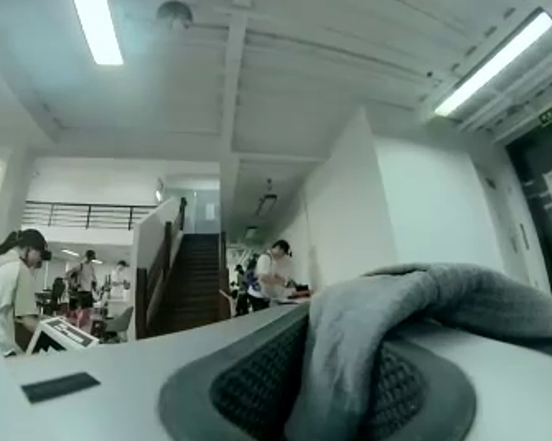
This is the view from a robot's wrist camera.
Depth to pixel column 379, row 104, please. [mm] It's 2269 mm away.
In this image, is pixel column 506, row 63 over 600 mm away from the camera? Yes.
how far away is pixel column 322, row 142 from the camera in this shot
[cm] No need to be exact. Roughly 306 cm from the viewpoint.
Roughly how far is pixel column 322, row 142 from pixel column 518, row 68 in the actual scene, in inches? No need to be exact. Around 99 in, point to point.
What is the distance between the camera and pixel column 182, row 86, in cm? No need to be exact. Pixel column 182, row 86 sits about 203 cm away.
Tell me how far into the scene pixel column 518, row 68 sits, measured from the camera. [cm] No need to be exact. 151 cm, roughly.
